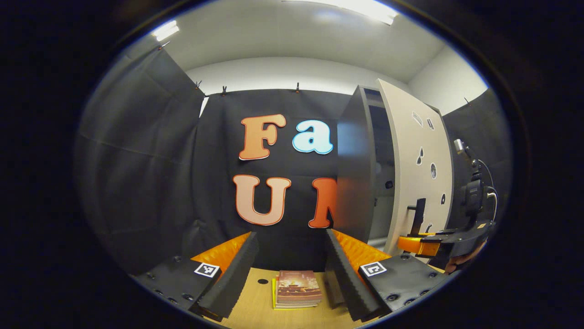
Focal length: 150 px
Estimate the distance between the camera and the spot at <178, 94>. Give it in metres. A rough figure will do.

0.56 meters

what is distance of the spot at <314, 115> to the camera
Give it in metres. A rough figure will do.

0.88 meters

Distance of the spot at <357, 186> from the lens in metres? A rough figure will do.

0.41 meters

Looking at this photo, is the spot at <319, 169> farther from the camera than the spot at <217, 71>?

no

